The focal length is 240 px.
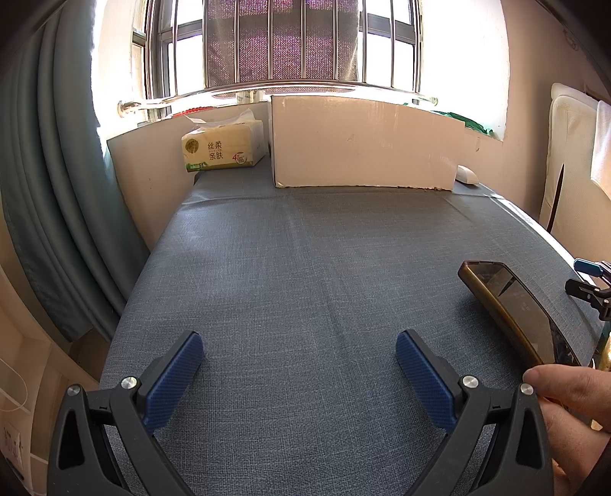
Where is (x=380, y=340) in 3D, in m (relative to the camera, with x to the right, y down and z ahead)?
(0.043, 0.042, 0.119)

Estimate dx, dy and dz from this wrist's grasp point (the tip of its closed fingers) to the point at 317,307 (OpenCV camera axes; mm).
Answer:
(10, -9, 8)

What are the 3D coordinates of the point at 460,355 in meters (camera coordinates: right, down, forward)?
(0.092, 0.053, 0.106)

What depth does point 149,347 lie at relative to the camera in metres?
0.111

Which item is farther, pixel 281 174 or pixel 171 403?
pixel 281 174

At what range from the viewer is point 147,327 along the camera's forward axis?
12.2 centimetres

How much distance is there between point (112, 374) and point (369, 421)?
0.459 ft

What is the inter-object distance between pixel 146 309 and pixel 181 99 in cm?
93.6

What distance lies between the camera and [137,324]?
4.83 inches

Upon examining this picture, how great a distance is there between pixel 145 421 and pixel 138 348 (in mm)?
76

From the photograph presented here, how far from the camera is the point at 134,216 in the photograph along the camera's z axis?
19.87 inches

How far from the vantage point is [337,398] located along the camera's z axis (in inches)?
3.73

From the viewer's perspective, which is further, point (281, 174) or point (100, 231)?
point (100, 231)

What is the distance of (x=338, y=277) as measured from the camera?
0.522 feet

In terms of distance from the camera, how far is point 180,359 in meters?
0.084

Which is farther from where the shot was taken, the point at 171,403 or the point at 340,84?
the point at 340,84

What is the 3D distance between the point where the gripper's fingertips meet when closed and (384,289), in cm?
6.2

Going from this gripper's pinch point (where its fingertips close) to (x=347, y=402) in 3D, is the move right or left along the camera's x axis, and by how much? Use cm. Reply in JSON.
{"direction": "right", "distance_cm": 2.1}

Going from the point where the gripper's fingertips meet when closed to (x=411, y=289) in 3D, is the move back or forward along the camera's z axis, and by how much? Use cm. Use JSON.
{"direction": "forward", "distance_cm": 1.9}

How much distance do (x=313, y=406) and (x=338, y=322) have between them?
51 mm

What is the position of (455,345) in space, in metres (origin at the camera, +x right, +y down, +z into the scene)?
(0.091, 0.048, 0.111)

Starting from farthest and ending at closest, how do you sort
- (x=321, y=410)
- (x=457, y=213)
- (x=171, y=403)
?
(x=457, y=213) > (x=321, y=410) > (x=171, y=403)

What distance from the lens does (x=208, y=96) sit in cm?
70.5

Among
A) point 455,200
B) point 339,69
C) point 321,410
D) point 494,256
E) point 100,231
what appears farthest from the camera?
point 339,69

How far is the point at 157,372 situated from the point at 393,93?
1131 mm

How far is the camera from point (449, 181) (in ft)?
0.993
